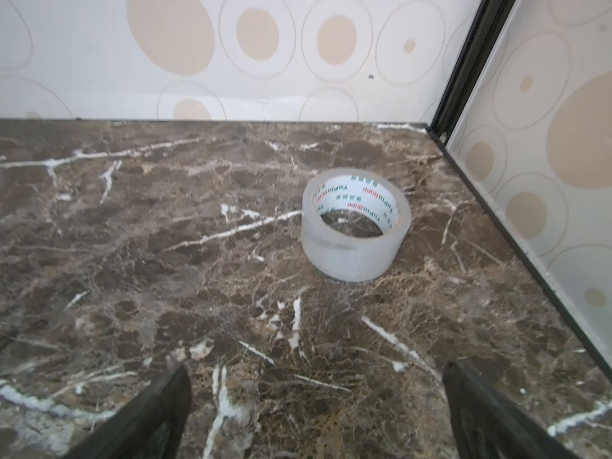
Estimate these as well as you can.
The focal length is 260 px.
Q1. depth of point (210, 198)
Answer in a sentence.
A1. It's roughly 29.0 cm from the lens.

Q2. depth of point (254, 368)
Answer in a sentence.
A2. It's roughly 18.6 cm from the lens.

Q3. depth of point (353, 405)
Answer in a sentence.
A3. It's roughly 17.3 cm from the lens.

Q4. depth of point (114, 338)
Answer in a sentence.
A4. It's roughly 19.5 cm from the lens.

Q5. depth of point (121, 171)
Answer in a sentence.
A5. It's roughly 31.1 cm from the lens.

Q6. depth of point (251, 94)
Answer in a sentence.
A6. It's roughly 41.6 cm from the lens.

Q7. Quick check: how far is point (121, 171) from point (561, 294)? Tell me briefly.
A7. Roughly 52.3 cm in a straight line.

Q8. How far away does point (561, 294) sit from the point where this was shot? Answer in a sentence.
A8. I'd estimate 28.6 cm.

